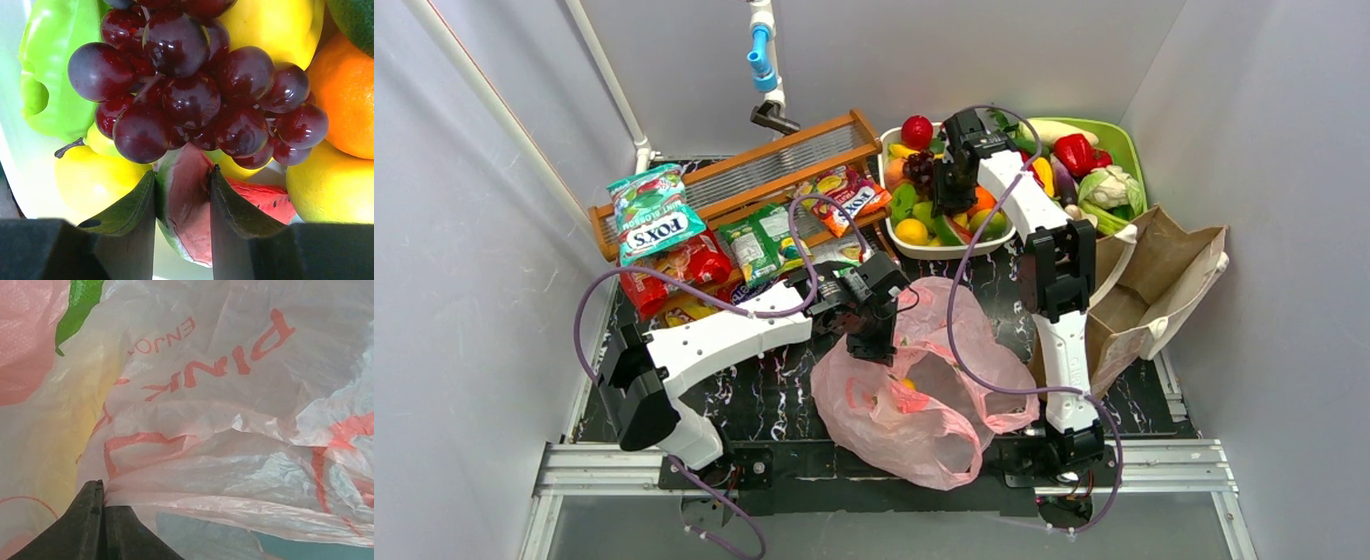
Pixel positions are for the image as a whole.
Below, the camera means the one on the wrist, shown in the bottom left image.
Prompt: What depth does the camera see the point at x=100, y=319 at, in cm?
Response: The point at x=100, y=319 sits 21 centimetres from the camera.

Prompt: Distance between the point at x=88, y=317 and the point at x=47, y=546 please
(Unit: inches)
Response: The Euclidean distance from the point at x=88, y=317 to the point at x=47, y=546 measures 6 inches.

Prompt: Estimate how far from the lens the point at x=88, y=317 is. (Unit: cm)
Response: Measured from the camera, the point at x=88, y=317 is 21 centimetres away.

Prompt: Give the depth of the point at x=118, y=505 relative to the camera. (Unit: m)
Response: Seen from the camera, the point at x=118, y=505 lies at a depth of 0.12 metres.

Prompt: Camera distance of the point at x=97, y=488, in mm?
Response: Measured from the camera, the point at x=97, y=488 is 130 millimetres away.

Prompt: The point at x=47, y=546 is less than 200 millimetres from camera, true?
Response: Yep.

